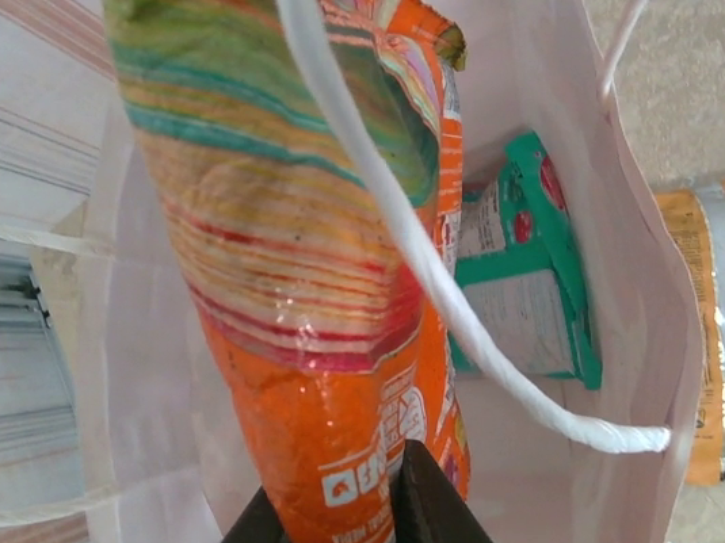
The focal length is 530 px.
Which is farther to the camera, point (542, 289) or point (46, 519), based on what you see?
point (46, 519)

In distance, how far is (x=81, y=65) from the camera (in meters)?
0.393

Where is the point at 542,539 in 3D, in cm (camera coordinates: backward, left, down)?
(-34.6, -11.9, 17.7)

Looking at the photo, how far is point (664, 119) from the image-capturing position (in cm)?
35.0

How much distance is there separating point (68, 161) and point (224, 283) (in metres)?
0.486

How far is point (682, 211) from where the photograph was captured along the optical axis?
31.4 centimetres

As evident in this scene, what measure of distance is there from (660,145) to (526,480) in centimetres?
23.7

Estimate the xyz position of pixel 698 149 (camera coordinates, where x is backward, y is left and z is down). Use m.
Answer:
(-0.341, -0.214, -0.078)

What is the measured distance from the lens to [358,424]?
6.5cm

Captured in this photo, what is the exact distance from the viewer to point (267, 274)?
62 millimetres

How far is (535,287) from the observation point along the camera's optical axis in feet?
0.909

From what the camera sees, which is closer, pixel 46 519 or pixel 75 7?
pixel 75 7

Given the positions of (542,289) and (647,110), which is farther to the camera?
(647,110)

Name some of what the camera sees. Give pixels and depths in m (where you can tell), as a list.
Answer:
- orange striped snack packet (313, 233): 0.063 m
- bag (632, 233)
- white string handle (462, 314)
- teal packet (530, 274): 0.278 m

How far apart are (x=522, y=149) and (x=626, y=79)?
13.7cm

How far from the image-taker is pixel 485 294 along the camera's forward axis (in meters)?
0.302

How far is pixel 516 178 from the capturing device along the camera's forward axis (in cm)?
28.3

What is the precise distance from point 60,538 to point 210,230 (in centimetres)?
54.4
